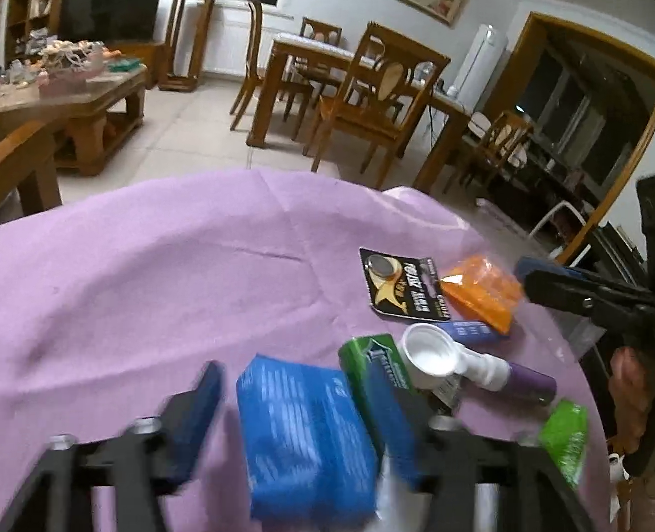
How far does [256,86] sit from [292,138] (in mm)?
505

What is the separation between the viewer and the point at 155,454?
0.057 m

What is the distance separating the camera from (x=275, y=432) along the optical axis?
8.0 cm

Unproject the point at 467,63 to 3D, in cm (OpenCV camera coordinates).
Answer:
(163.3, -229.8, 268.6)

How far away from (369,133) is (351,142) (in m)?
1.084

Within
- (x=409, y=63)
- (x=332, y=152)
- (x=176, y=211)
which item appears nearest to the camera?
(x=176, y=211)

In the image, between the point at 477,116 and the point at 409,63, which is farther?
the point at 477,116

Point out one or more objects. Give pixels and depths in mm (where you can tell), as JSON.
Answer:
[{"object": "coffee table", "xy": [52, 101]}, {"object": "black battery card", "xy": [402, 281], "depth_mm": 212}, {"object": "orange bag", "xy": [482, 291], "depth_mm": 222}, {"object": "purple tube", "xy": [527, 381], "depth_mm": 175}, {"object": "green box", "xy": [357, 356]}, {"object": "blue packet", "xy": [307, 441], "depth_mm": 80}]

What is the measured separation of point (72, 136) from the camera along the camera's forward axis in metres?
1.049

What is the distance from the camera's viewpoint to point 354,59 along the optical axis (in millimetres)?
1235

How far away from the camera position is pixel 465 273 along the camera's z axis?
231 millimetres

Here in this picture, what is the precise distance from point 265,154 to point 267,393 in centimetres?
200.2

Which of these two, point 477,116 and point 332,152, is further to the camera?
point 477,116

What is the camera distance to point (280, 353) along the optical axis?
0.148m

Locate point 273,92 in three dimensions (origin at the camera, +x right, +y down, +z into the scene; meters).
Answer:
(-0.312, -1.103, 1.709)

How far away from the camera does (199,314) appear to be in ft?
0.478

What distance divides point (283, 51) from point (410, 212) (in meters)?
1.773

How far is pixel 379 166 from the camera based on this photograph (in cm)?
238.2
